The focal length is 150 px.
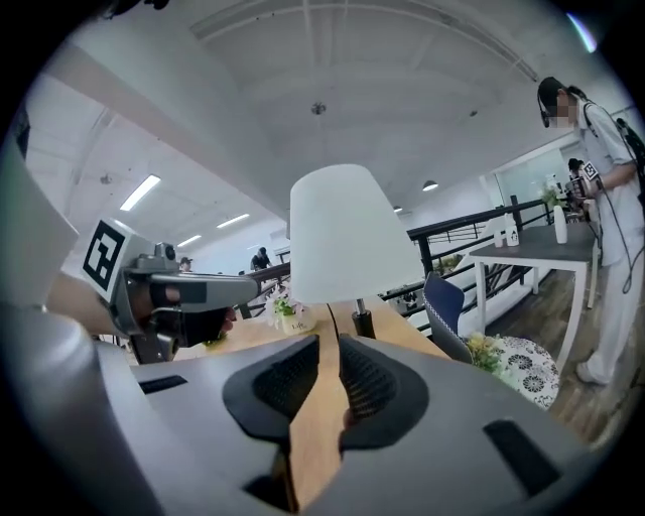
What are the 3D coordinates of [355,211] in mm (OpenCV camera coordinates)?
(37, -59, 180)

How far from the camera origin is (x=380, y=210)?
0.189 meters

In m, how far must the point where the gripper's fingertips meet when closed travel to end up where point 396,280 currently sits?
0.107

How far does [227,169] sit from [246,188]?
542 millimetres

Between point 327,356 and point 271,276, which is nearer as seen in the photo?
point 327,356

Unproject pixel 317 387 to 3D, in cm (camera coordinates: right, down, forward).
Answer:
(-1.5, 27.6, 27.2)

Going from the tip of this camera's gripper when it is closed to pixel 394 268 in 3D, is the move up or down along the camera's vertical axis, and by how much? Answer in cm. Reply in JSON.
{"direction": "up", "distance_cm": 4.3}

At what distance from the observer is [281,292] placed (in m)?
0.532

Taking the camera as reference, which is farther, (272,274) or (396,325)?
(272,274)

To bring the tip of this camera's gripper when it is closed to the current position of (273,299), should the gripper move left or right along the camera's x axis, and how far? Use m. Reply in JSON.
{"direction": "left", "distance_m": 0.180}

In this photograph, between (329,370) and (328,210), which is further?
(329,370)

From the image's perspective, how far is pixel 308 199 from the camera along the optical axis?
197mm

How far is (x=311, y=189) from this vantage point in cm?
19.6

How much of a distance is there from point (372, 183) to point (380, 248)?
0.341ft

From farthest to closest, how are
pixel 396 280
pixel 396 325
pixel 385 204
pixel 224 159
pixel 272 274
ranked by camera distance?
pixel 224 159, pixel 272 274, pixel 396 325, pixel 385 204, pixel 396 280

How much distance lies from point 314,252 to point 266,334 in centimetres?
59.2

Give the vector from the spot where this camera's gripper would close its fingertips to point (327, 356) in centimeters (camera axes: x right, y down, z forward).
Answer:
(1.3, 21.5, 27.5)

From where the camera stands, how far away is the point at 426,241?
100.7 cm

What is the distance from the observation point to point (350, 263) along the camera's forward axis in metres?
0.168

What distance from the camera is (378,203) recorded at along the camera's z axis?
0.193m

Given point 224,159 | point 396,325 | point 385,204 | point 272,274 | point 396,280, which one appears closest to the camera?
point 396,280

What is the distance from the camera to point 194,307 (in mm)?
107

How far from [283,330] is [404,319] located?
483 millimetres

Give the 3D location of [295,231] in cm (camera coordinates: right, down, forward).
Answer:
(-4.2, -4.1, 21.4)

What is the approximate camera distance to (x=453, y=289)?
0.605 meters

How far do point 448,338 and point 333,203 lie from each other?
0.480m

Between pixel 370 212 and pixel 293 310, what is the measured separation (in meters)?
0.445
